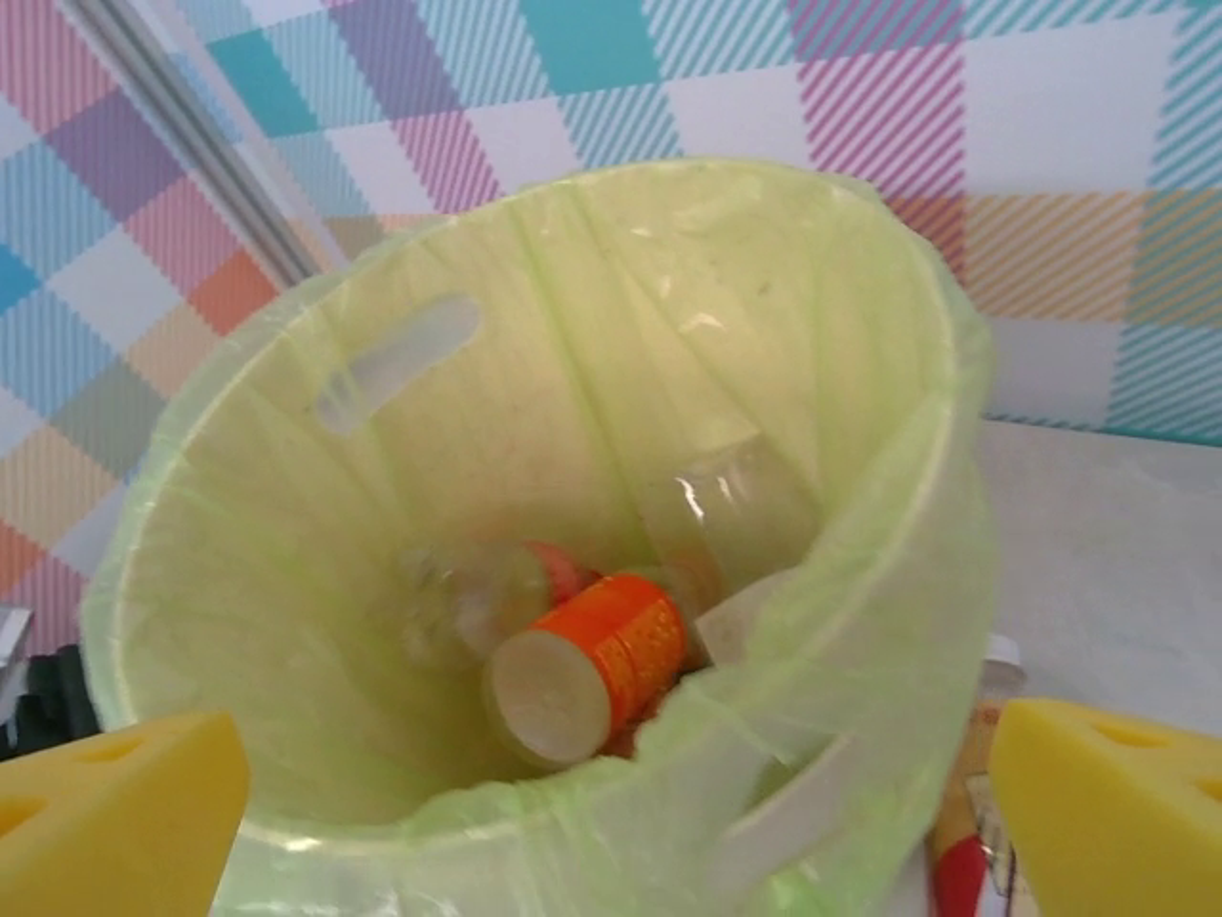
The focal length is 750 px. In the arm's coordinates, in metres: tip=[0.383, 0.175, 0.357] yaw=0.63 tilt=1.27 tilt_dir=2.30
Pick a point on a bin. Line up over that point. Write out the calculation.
Bin: at (510, 362)
Spot straight below the gripper: (698, 864)
Gap right in the picture ≈ -0.085 m
Gap up in the picture ≈ 0.254 m
Picture right, in the arm's axes = (cos(yaw), sin(yaw)) = (cos(0.63), sin(0.63)) = (0.808, 0.589)
Picture up, in the arm's axes = (-sin(yaw), cos(yaw)) = (-0.589, 0.808)
Move = gap right × picture right + gap up × picture up = -0.085 × (0.808, 0.589) + 0.254 × (-0.589, 0.808) = (-0.218, 0.155) m
Goal = tip + move = (0.383, 0.175) + (-0.218, 0.155) = (0.165, 0.330) m
Distance to move = √((-0.218)² + 0.155²) = 0.267 m
Lined up before the move (within 0.02 m)? 0.267 ≥ 0.02, so no
